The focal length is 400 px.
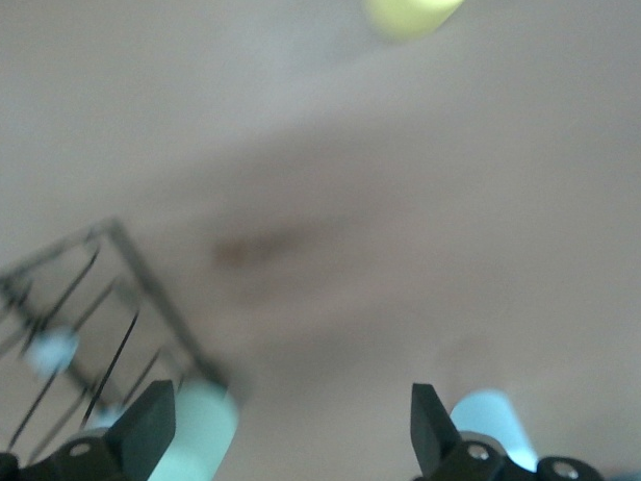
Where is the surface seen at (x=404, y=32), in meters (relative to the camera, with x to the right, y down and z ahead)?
(0.072, -0.178, 0.344)

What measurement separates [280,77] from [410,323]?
28.3cm

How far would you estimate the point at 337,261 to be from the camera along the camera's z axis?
0.41 metres

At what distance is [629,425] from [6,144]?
2.513 feet

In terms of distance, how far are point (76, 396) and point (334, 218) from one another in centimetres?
34.9

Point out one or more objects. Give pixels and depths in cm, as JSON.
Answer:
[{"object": "holder", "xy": [81, 306], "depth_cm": 41.0}]

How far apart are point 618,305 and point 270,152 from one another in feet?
1.38

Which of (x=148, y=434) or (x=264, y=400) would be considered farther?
(x=264, y=400)

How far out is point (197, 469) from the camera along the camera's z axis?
32.7cm

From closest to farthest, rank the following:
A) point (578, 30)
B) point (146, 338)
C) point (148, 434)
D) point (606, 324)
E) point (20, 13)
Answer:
1. point (148, 434)
2. point (20, 13)
3. point (578, 30)
4. point (146, 338)
5. point (606, 324)

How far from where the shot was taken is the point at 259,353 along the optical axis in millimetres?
441

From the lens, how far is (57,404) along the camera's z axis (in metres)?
0.45

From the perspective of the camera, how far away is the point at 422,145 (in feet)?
1.24

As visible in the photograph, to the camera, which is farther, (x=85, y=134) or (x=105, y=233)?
(x=105, y=233)

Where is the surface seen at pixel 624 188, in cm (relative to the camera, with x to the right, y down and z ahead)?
(30.8, -5.2, 40.2)

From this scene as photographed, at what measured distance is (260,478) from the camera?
502 millimetres

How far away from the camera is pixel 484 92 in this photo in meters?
0.36

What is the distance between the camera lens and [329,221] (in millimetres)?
396
